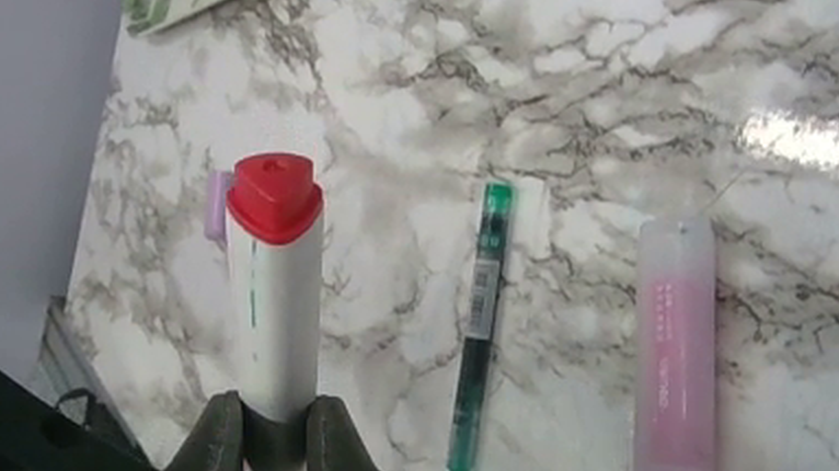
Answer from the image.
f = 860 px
> From where this photo was taken, how far away is the red cap at (277, 198)? No need to be exact.
approximately 11 centimeters
> Does the red cap at (277, 198) fit in 3 centimeters of space side to side?
yes
